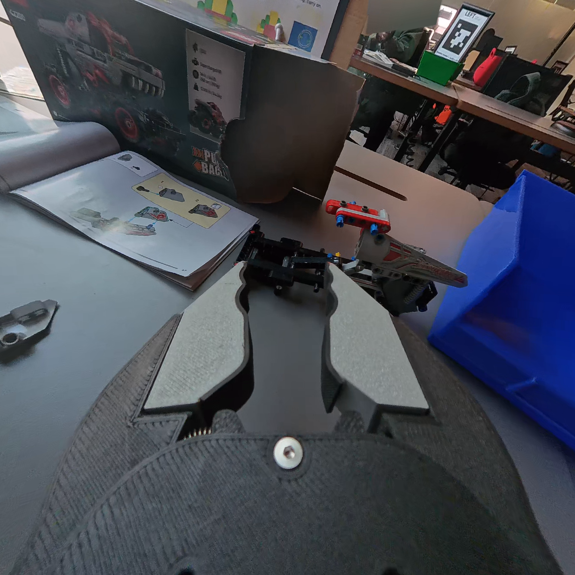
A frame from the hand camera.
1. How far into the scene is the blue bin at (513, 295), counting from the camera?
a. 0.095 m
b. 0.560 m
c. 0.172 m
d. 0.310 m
d
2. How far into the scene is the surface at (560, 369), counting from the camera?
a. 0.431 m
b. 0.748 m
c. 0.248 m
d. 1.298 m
c
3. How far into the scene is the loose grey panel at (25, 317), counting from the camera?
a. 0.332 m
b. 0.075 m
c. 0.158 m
c
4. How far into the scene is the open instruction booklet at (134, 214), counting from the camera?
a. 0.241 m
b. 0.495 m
a
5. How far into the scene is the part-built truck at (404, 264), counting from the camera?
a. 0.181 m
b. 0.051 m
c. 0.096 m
a
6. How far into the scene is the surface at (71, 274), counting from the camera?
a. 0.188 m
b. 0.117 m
a
